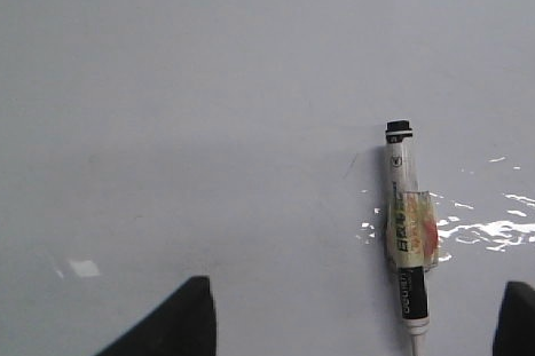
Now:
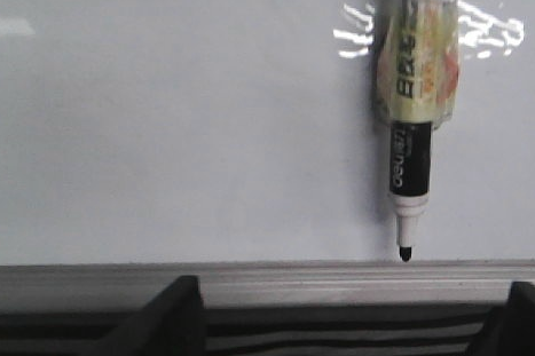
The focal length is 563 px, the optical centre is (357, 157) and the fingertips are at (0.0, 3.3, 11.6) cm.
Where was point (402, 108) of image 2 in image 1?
[402, 259]
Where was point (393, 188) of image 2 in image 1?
[404, 315]
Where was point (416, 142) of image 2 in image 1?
[414, 280]
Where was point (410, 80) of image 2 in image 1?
[404, 240]
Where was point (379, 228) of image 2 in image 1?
[402, 353]
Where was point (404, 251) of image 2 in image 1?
out of view
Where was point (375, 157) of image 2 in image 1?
[392, 299]
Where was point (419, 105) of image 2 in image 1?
[412, 255]
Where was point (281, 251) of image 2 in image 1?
out of view
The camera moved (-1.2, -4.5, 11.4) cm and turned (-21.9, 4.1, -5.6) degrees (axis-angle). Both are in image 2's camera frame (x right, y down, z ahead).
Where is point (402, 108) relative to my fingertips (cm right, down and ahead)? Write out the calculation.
Match in image 1: (402, 259)
Lens distortion: small
With the camera's turn undone = (402, 259) rotated by (21.9, -4.1, 5.6) degrees = (362, 43)
Parallax in y = 43 - 108 = -65 px
Pixels from centre = 43 - 157 = -114 px
Depth = (focal length * move down - pixels from centre * move ahead) / parallax = (563 * (-4.5) - (-114) * 11.4) / (-65) = (-2533.5 - (-1299.6)) / (-65) = -1233.9 / (-65) = 19.0 cm
Right of the camera = (x - centre x) * depth / focal length = (402 - 357) * 19.0 / 563 = 1.5 cm
Down from the camera = (y - centre y) * depth / focal length = (108 - 157) * 19.0 / 563 = -1.7 cm
Offset = (right, down, depth) - fingertips = (1.5, -1.7, 19.0) - (0.0, 3.3, 11.6) = (1.5, -5.0, 7.4) cm
Would the fingertips close on that exact spot? no
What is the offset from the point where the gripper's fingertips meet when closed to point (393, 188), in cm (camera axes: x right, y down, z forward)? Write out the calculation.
Match in image 1: (404, 315)
Lens distortion: small
With the camera's turn undone = (404, 315) rotated by (21.9, -4.1, 5.6) degrees = (358, 97)
Parallax in y = 97 - 188 = -91 px
Pixels from centre = 97 - 157 = -60 px
Depth = (focal length * move down - pixels from centre * move ahead) / parallax = (563 * (-4.5) - (-60) * 11.4) / (-91) = (-2533.5 - (-684)) / (-91) = -1849.5 / (-91) = 20.3 cm
Right of the camera = (x - centre x) * depth / focal length = (393 - 357) * 20.3 / 563 = 1.3 cm
Down from the camera = (y - centre y) * depth / focal length = (188 - 157) * 20.3 / 563 = 1.1 cm
Offset = (right, down, depth) - fingertips = (1.3, 1.1, 20.3) - (0.0, 3.3, 11.6) = (1.3, -2.2, 8.7) cm
Would the fingertips close on that exact spot? no
